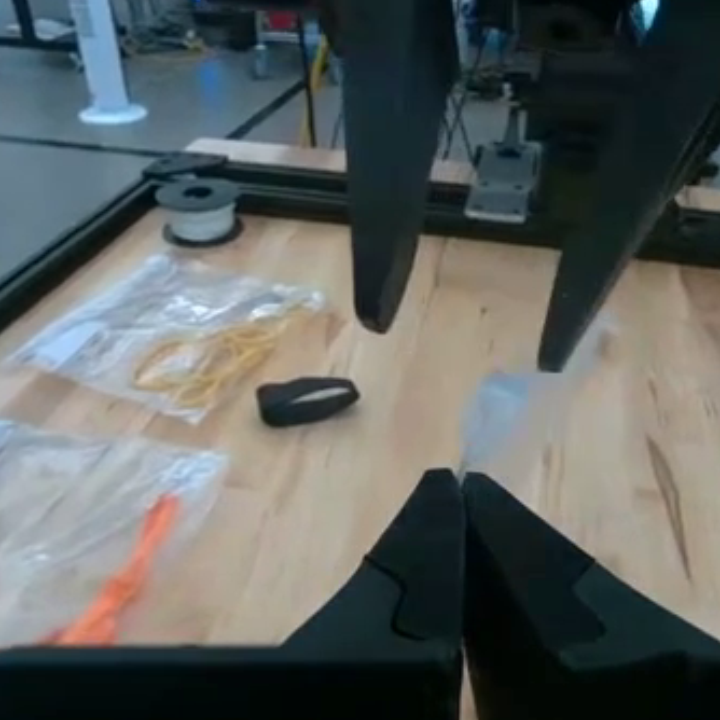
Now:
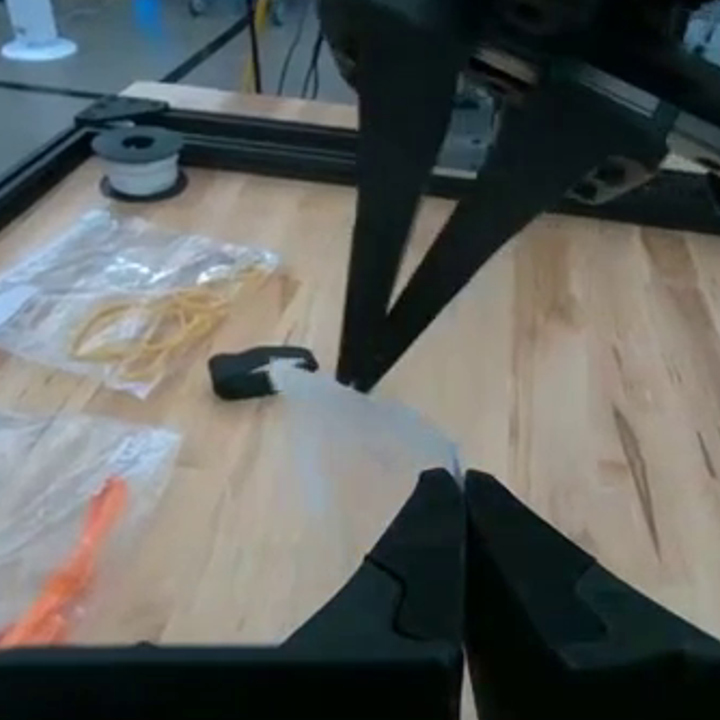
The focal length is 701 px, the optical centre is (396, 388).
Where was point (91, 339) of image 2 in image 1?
[150, 370]
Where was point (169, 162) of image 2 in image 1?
[226, 210]
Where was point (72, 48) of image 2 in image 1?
[142, 112]
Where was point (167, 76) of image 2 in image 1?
[229, 134]
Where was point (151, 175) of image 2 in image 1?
[210, 222]
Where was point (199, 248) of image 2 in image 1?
[251, 288]
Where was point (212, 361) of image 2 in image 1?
[260, 390]
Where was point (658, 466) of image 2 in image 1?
[691, 494]
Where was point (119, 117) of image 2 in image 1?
[182, 170]
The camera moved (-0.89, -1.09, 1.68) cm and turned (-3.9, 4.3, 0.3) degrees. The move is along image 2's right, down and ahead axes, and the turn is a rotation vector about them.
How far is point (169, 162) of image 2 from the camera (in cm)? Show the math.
In image 1: (226, 210)
Lens distortion: small
Corrected for the turn = (226, 210) rotated by (3.9, -4.3, -0.3) degrees = (164, 155)
Disparity in y = 155 - 162 = -7 px, too small to triangulate
Depth: about 53.8 cm
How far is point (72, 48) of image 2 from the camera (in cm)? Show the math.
In image 1: (142, 112)
Lens distortion: small
Corrected for the turn = (142, 112) rotated by (3.9, -4.3, -0.3) degrees = (70, 47)
Disparity in x = 70 - 72 = -2 px, too small to triangulate
Depth: about 316.6 cm
